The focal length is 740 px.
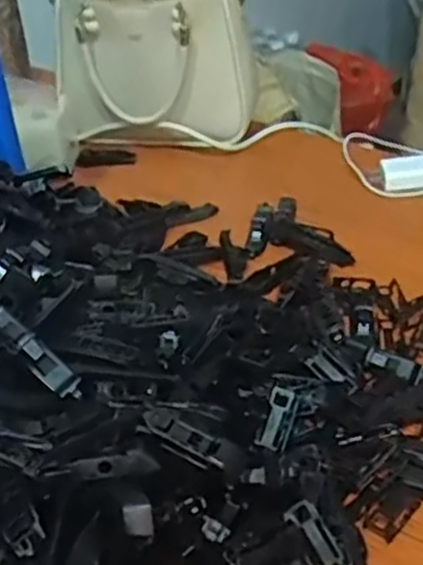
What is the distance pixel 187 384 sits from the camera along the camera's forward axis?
0.473m

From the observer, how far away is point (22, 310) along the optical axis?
0.461m

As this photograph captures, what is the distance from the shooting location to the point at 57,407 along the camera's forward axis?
408mm

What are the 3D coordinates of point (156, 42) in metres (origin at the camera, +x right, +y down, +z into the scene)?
(-0.057, -0.248, 0.793)

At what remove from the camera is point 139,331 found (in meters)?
0.490

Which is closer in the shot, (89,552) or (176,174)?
(89,552)

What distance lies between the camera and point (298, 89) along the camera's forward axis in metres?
1.147

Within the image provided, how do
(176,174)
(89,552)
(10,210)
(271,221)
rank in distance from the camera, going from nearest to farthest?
1. (89,552)
2. (10,210)
3. (271,221)
4. (176,174)

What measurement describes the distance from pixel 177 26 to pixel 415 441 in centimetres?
49.8

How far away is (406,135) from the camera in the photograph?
1.987 metres

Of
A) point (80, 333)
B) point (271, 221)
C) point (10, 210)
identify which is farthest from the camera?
point (271, 221)

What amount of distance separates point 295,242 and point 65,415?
337 mm

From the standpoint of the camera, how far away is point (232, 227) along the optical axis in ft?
2.486

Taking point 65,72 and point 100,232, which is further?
point 65,72

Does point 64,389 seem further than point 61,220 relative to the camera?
No

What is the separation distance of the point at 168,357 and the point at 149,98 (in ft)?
1.413

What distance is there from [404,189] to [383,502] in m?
0.385

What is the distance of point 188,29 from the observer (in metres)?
0.775

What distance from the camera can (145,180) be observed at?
0.838 metres

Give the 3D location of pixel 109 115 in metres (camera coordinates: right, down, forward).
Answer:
(-0.114, -0.185, 0.842)

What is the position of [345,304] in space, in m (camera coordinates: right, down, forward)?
(0.107, 0.018, 0.591)

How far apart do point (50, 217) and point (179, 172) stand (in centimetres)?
25.1

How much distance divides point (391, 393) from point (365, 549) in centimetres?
12.4
